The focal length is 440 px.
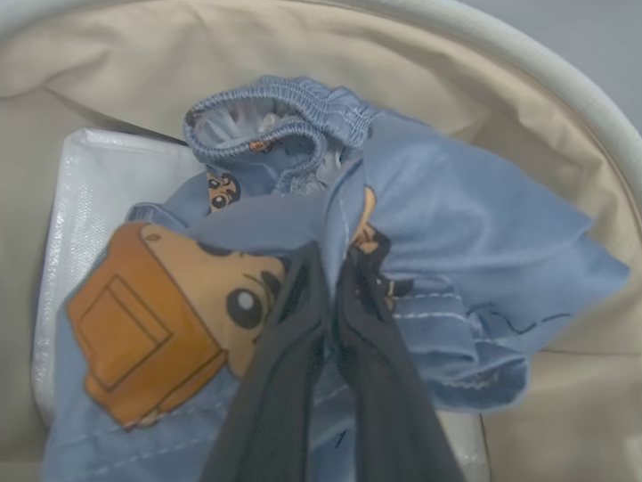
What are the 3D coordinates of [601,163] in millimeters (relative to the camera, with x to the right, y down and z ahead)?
(117, -32, 172)

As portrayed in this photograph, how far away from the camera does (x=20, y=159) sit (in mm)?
216

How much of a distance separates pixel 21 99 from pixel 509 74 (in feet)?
0.736

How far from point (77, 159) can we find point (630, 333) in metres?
0.276

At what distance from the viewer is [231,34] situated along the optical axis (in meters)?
0.196

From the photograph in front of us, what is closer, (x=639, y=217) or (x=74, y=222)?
(x=639, y=217)

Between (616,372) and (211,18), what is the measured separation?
0.230m

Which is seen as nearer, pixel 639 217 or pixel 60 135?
pixel 639 217

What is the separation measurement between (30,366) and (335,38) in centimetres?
21.5

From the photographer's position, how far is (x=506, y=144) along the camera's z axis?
0.670 ft

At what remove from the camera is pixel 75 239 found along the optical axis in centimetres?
23.1

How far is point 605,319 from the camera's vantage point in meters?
0.175

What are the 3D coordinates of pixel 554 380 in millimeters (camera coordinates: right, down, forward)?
(104, 62, 191)

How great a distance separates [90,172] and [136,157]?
25 millimetres

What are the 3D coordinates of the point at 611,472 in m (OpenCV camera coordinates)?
(0.110, 0.088, 0.161)

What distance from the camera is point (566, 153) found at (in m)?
0.183

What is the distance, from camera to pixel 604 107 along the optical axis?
16.3cm

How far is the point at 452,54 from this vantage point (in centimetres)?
18.2

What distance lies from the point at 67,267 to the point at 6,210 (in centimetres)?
3.9

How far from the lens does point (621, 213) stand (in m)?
0.169
